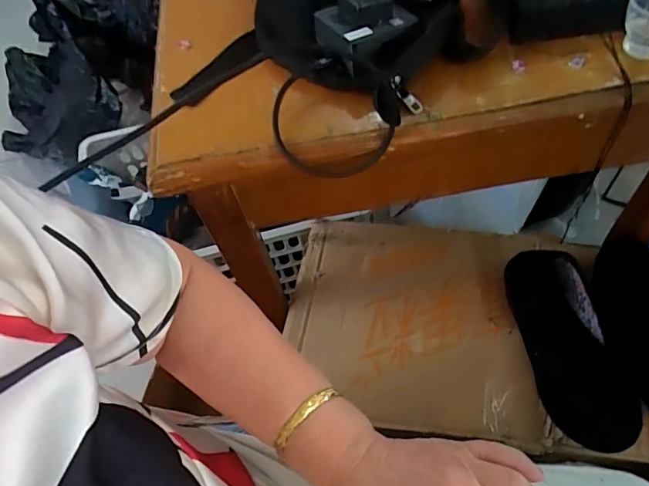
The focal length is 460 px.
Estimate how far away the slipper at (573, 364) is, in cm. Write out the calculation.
Edge pixels: (523, 252), (614, 453)
Actual size parallel to the image plane ≈ 27.1 cm
Size in the image = √((614 − 523)² + (453 − 252)²) = 221 px
Distance = focal length × actual size ÷ size in the image = 460 × 27.1 ÷ 221 = 56.4 cm
